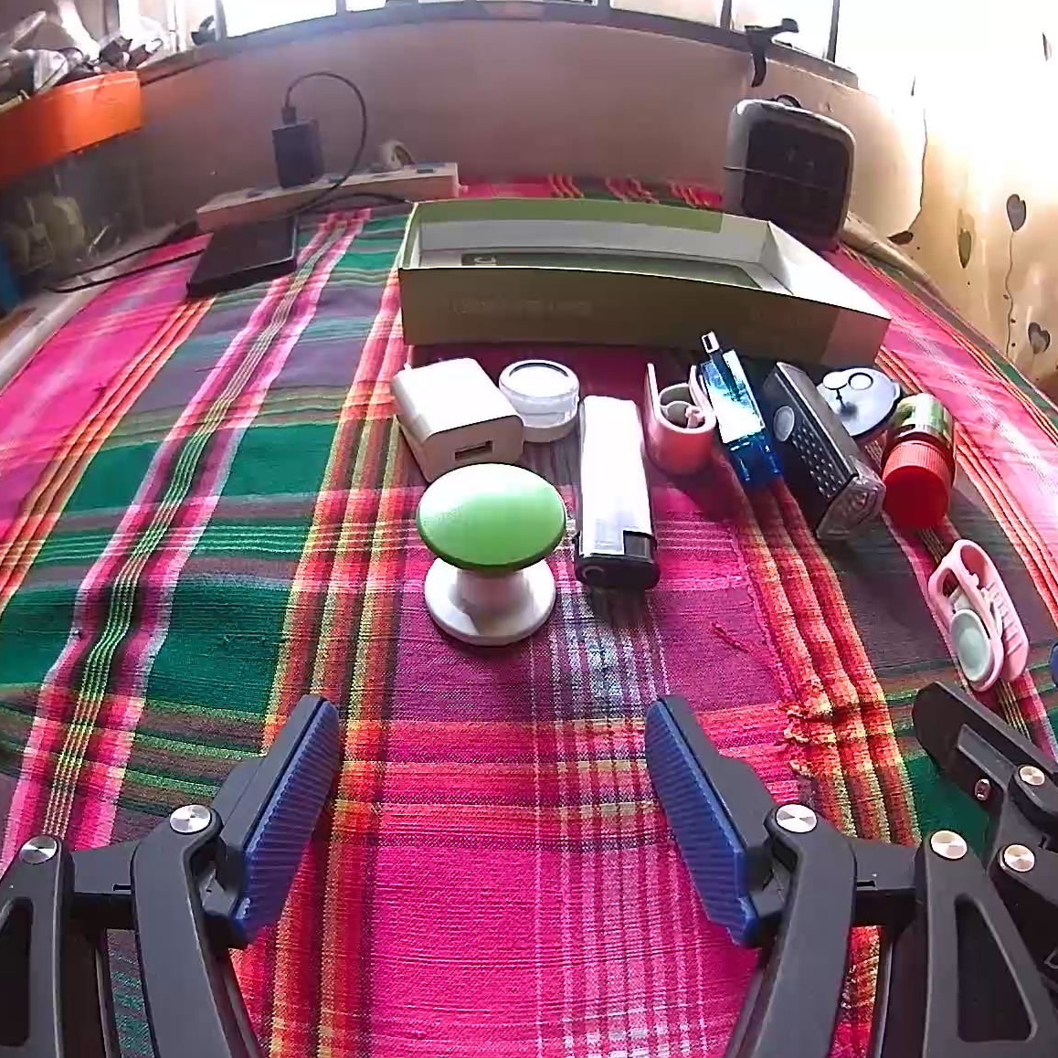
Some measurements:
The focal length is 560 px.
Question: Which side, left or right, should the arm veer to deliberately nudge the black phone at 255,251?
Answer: left

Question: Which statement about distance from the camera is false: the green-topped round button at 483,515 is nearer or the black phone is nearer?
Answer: the black phone is nearer

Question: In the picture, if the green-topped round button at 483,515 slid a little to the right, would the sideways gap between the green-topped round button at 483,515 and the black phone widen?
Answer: yes

